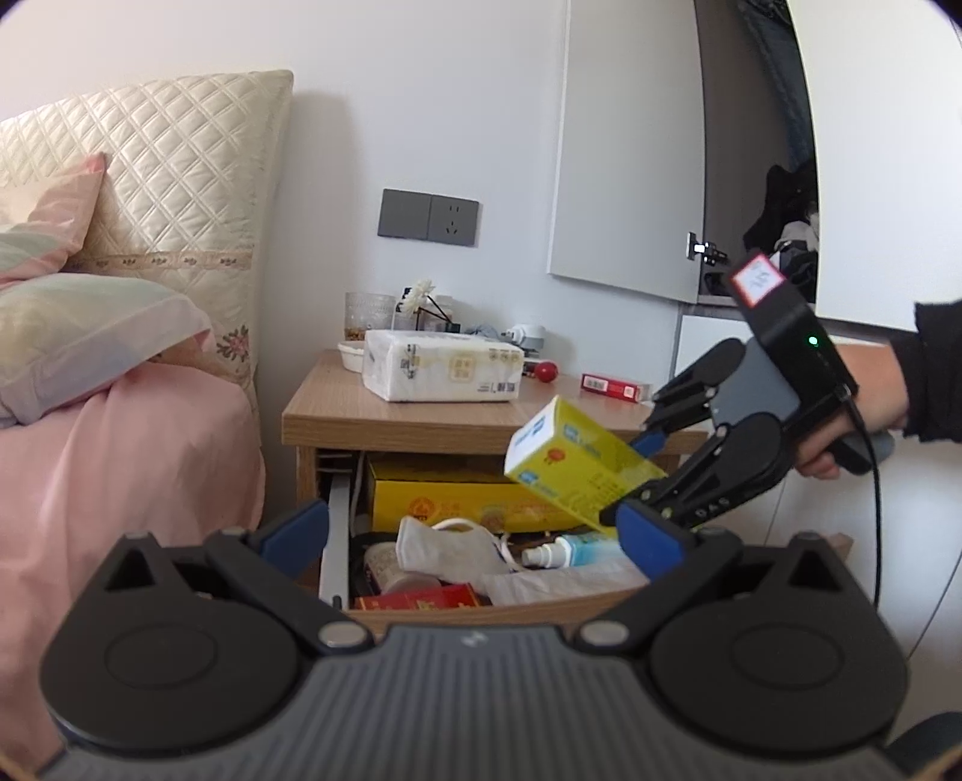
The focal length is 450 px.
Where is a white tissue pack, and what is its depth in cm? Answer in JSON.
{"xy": [406, 364], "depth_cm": 37.3}
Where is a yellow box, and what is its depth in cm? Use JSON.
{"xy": [432, 489], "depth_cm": 36.4}
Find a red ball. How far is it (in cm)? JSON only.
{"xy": [546, 370], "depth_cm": 61.2}
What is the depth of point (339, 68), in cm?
61.2
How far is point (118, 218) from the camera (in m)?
0.463
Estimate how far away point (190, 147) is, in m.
0.478
